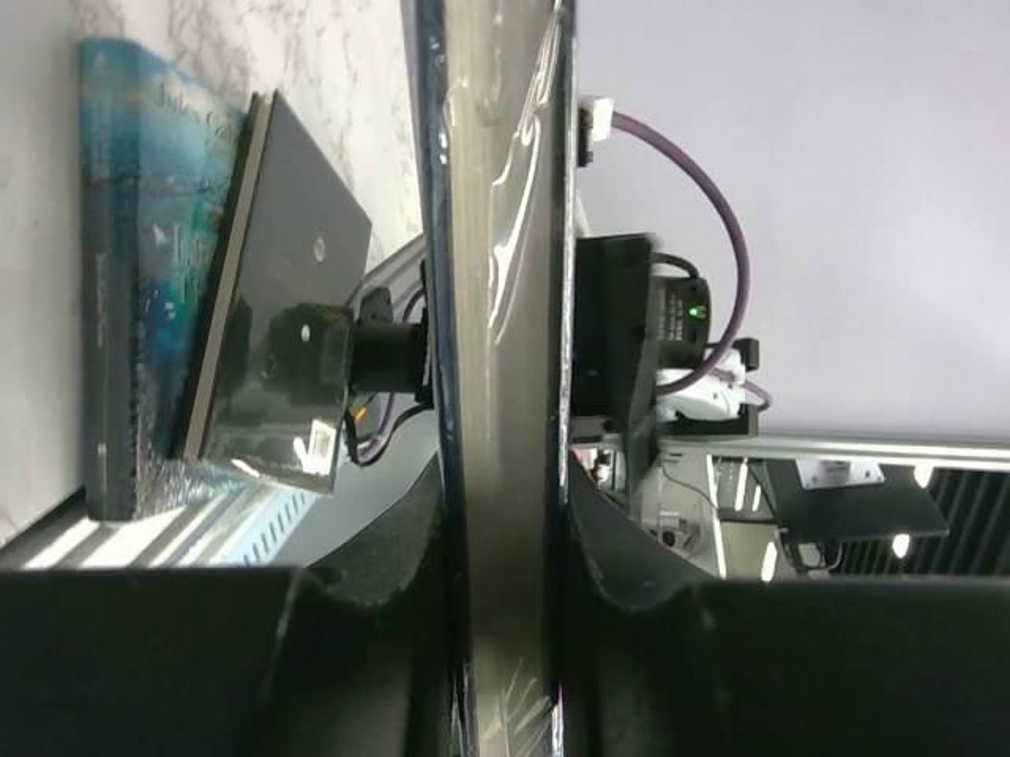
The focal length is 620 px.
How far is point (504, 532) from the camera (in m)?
0.09
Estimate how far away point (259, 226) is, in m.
0.34
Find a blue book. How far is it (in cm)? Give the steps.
Pixel: (160, 134)
Endpoints: (161, 61), (167, 509)
Span in pixels = √((167 − 161)² + (509 − 61)²) = 448 px
Real span ≈ 21.3 cm
Distance from the camera = focal length × real span / span in pixels = 620 × 21.3 / 448 = 29.5 cm
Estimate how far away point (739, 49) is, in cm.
65.5
